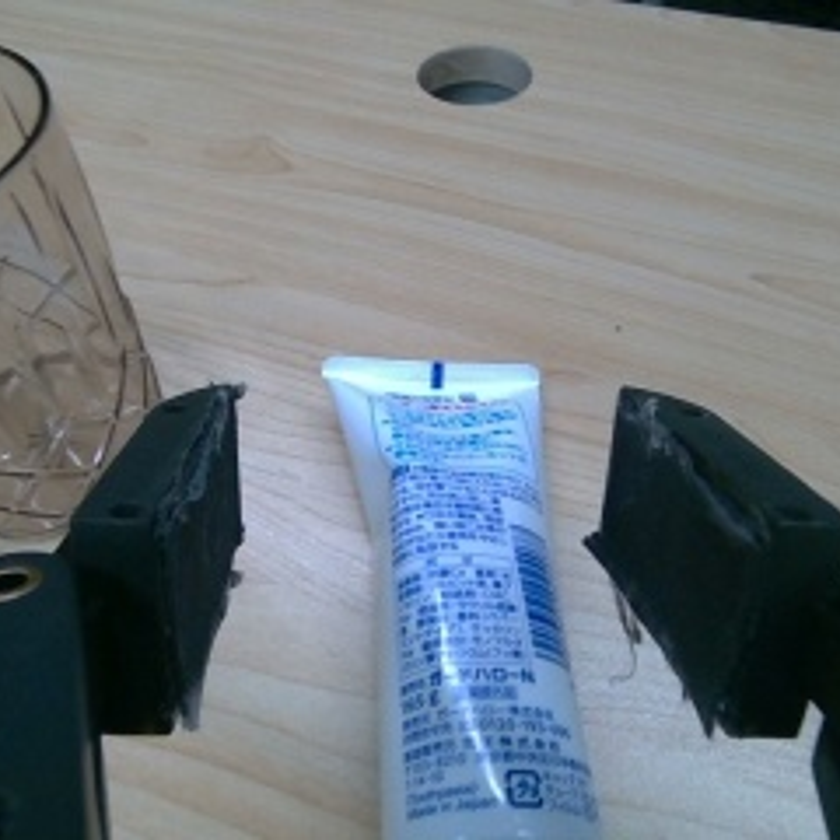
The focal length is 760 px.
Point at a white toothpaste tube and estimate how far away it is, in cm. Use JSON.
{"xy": [484, 771], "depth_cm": 12.9}
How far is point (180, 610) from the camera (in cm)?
7.7
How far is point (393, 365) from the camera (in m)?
0.21
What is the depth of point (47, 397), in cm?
17.2
